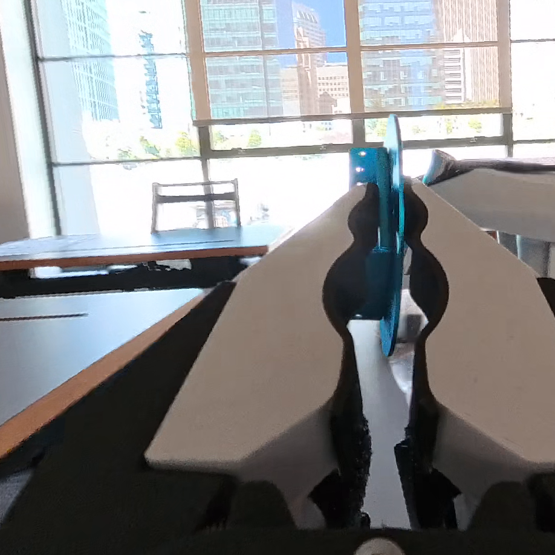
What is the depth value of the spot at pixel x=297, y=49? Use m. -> 3.730
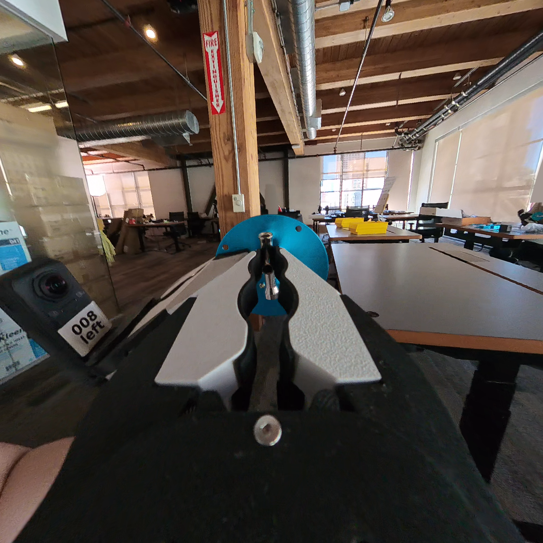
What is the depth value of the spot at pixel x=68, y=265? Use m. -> 1.915
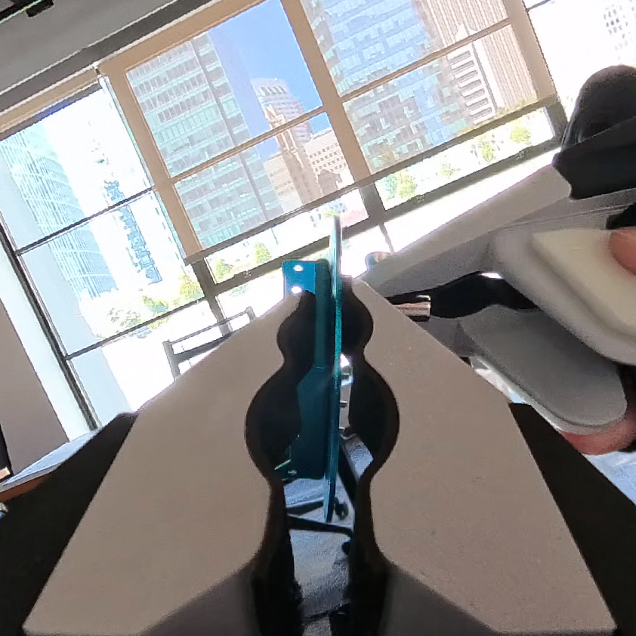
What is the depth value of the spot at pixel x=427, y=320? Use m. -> 0.168
